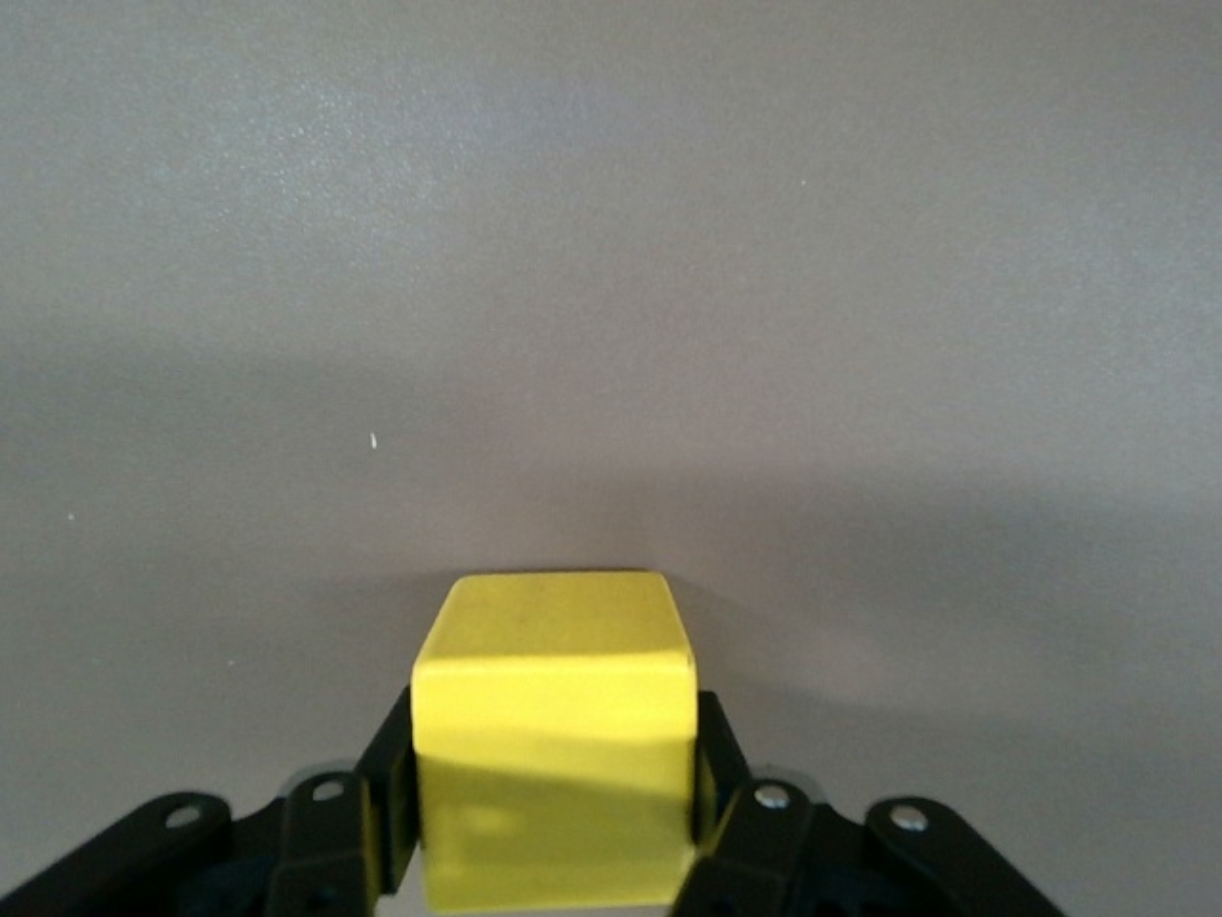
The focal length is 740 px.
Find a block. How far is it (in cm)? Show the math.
Pixel: (554, 679)
Endpoints: (415, 744), (694, 737)
Size in pixels = sqrt((694 - 415)^2 + (744 - 737)^2) = 279 px
Actual size: about 4.8 cm
Distance = focal length * actual size / size in pixels = 740 * 4.8 / 279 = 12.7 cm
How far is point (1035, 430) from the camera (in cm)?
16.7
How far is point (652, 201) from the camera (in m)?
0.163
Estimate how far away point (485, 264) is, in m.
0.167
